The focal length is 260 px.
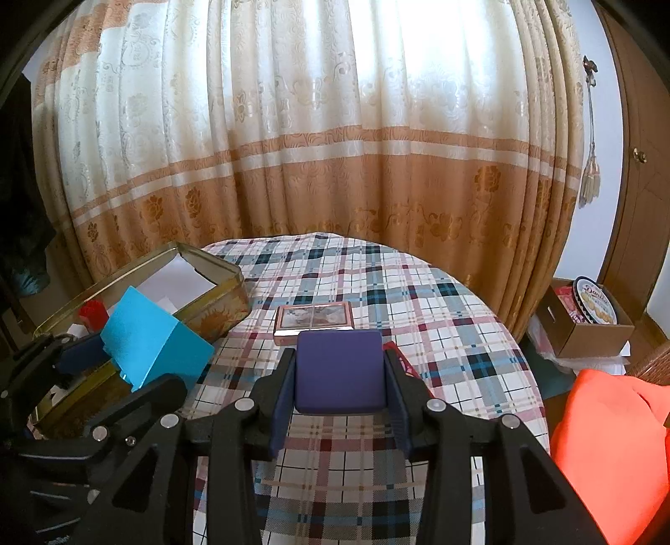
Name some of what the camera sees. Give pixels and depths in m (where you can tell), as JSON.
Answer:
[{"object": "cardboard box", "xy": [586, 329]}, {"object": "blue biscuit tin", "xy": [597, 300]}, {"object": "desk", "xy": [419, 294], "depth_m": 0.266}, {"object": "small flat pink-rimmed case", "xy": [314, 319], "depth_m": 0.232}, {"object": "purple block", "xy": [340, 371], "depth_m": 0.106}]

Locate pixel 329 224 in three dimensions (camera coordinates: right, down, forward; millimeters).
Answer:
(-20, -147, 578)

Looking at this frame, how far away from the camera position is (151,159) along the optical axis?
21.15 inches

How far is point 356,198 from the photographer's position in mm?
517

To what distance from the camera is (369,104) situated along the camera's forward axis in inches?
18.18

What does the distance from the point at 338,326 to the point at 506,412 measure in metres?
0.156

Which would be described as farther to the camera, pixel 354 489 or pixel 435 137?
pixel 435 137

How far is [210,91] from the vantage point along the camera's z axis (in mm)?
411

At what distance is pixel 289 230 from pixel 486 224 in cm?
53.4

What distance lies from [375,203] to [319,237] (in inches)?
8.99

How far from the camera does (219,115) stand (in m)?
0.449

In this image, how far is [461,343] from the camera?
201 millimetres

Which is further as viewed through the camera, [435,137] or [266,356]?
[435,137]

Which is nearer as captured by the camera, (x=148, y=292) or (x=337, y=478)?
(x=337, y=478)

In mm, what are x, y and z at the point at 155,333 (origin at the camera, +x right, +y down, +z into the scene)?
(-80, 20, 91)

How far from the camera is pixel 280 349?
0.225 metres

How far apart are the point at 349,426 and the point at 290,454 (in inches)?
1.76

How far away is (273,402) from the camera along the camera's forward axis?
79mm
